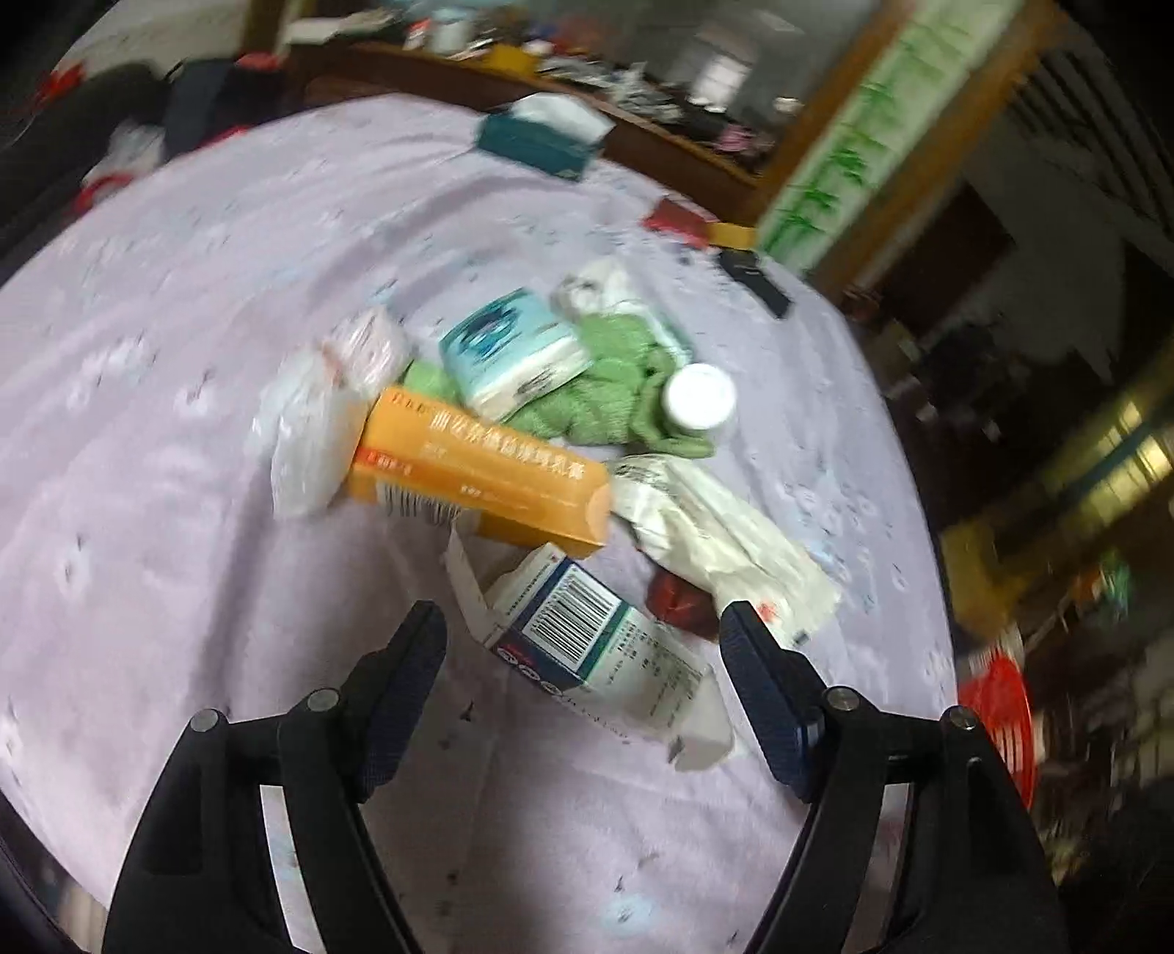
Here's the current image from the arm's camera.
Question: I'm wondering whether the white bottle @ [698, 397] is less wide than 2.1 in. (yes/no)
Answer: yes

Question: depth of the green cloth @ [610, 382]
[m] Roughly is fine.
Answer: Estimated at 0.20 m.

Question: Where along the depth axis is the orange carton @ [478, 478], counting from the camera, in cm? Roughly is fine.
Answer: That's 17 cm.

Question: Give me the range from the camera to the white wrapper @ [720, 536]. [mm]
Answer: Depth: 184 mm.

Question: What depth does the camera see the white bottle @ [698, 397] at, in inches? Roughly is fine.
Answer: 7 in from the camera.

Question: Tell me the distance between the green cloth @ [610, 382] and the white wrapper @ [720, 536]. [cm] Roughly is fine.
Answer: Roughly 8 cm.

